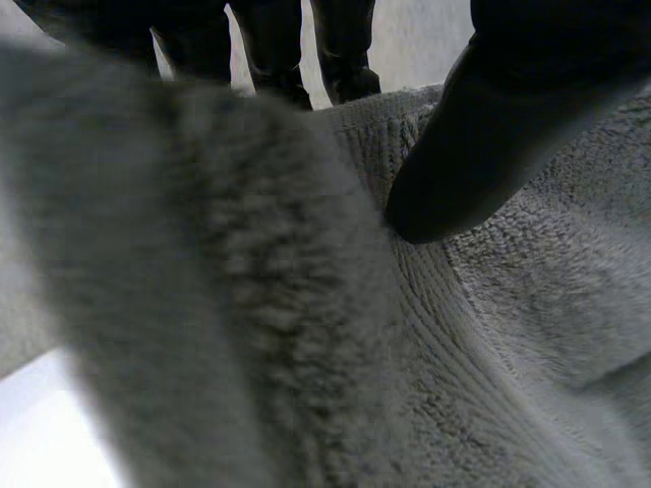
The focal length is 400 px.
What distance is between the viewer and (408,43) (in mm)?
957

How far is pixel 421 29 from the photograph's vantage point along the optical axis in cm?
98.2

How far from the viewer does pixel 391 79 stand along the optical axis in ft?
3.05

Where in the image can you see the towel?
(304,336)

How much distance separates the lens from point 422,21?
98.2 cm

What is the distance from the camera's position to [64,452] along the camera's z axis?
29.7cm
